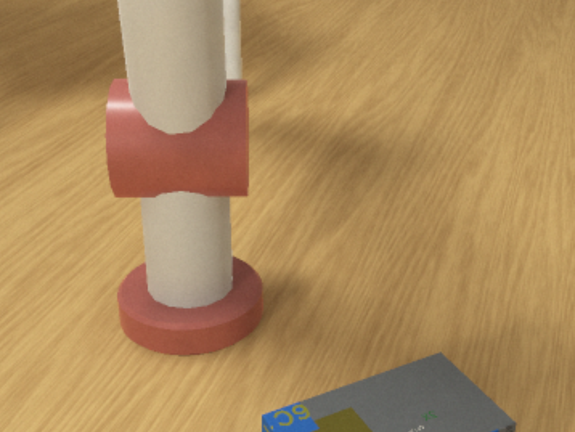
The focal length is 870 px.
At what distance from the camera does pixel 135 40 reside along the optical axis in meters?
0.678

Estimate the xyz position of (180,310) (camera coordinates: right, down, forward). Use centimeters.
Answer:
(-9.6, 8.6, 81.0)

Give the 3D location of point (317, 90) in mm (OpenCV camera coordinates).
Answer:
(49, -204, 1420)

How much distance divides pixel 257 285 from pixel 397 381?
0.241 m

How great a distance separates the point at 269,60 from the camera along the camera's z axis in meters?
1.554

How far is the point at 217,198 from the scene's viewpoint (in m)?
0.775

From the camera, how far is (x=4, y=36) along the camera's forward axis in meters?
1.652

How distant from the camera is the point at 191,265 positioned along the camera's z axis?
79.3 cm

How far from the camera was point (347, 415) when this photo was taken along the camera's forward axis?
60.7cm

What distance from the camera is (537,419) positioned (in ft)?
2.378

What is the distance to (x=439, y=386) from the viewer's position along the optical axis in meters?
0.633

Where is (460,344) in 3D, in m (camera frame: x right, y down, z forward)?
(0.163, 0.122, 0.818)

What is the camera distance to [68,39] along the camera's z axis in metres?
1.641
